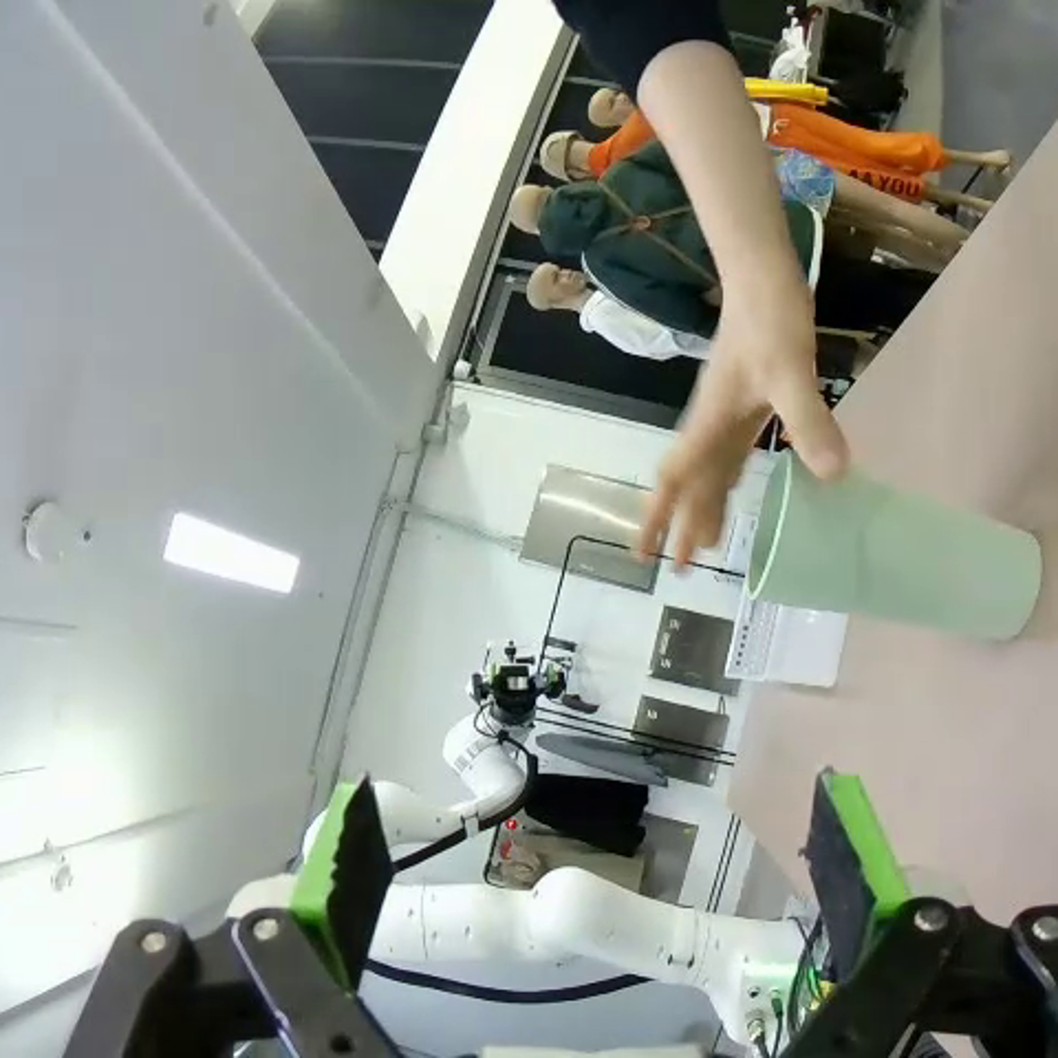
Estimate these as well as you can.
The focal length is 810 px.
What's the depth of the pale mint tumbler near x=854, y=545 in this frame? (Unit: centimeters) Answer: 40.4
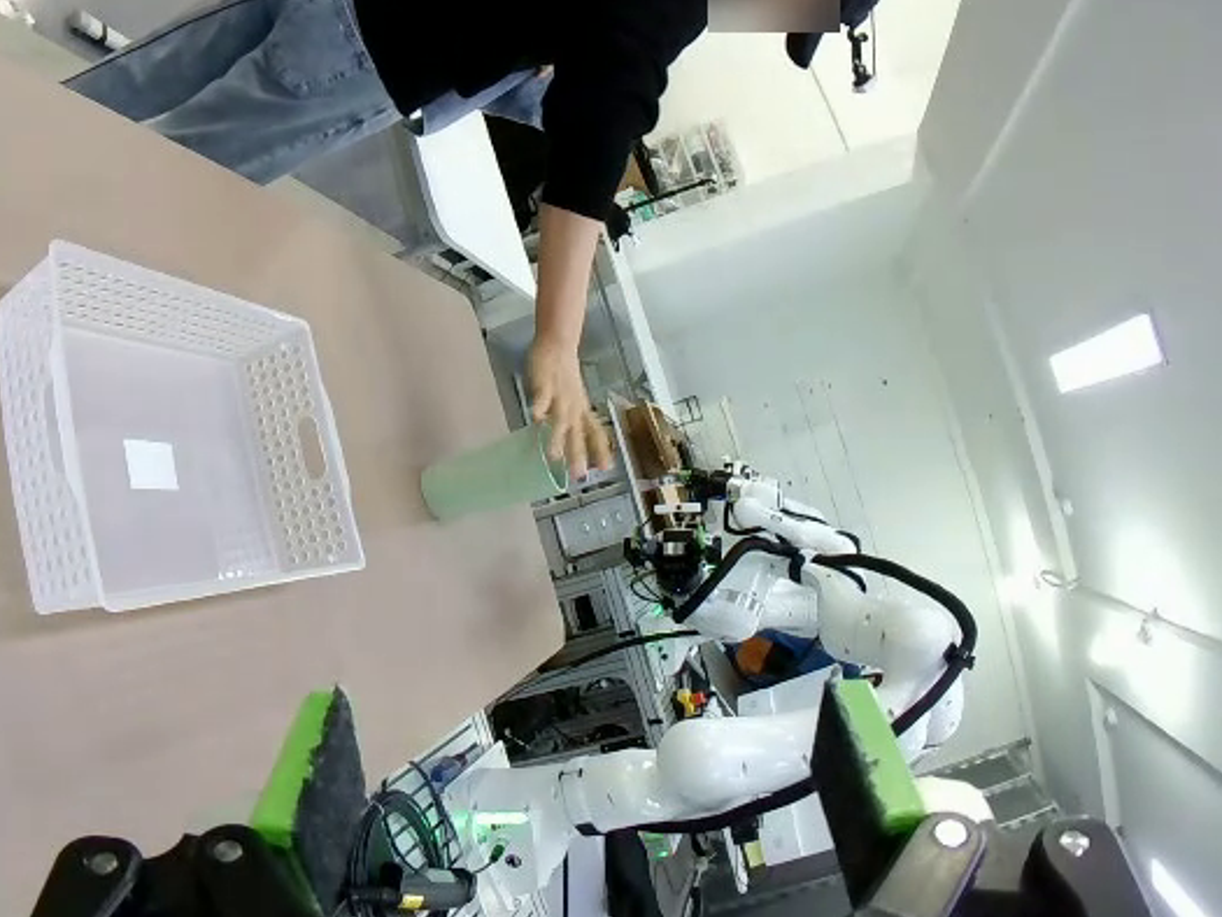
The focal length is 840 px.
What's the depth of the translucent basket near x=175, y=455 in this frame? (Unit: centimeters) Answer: 57.6
